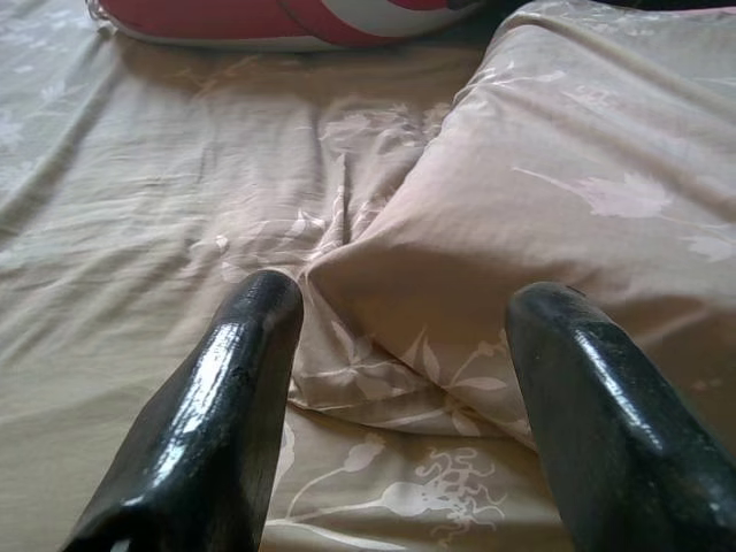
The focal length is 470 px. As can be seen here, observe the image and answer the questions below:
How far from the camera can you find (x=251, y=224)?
1.451 ft

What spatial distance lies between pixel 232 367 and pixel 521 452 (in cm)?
28.4

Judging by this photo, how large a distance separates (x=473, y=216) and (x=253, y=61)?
0.521 m

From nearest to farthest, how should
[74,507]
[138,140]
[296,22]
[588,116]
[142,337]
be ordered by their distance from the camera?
[74,507]
[142,337]
[588,116]
[138,140]
[296,22]

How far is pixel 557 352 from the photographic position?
8.0cm

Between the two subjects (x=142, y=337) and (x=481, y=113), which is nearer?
(x=142, y=337)

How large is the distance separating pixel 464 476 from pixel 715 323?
17.0 cm

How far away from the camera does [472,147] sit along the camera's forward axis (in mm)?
370

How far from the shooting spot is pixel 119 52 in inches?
26.57

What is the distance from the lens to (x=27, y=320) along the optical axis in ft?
1.174

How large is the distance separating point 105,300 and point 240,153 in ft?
0.763

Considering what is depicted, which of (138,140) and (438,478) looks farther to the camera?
(138,140)

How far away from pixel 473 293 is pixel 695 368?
12.6 cm

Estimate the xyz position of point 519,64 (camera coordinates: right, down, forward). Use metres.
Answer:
(0.156, -0.229, 0.496)

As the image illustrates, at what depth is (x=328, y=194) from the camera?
0.482m

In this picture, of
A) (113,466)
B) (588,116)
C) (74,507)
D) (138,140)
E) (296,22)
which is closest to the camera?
(113,466)

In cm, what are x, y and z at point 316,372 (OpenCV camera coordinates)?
(-3.9, 6.4, 31.4)

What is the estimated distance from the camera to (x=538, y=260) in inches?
11.14

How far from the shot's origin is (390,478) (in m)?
0.294

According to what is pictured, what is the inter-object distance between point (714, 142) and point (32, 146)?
665 millimetres

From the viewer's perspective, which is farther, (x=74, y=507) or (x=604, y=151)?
(x=604, y=151)

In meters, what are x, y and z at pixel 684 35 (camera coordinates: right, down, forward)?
(0.350, -0.274, 0.520)

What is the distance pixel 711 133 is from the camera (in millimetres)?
364
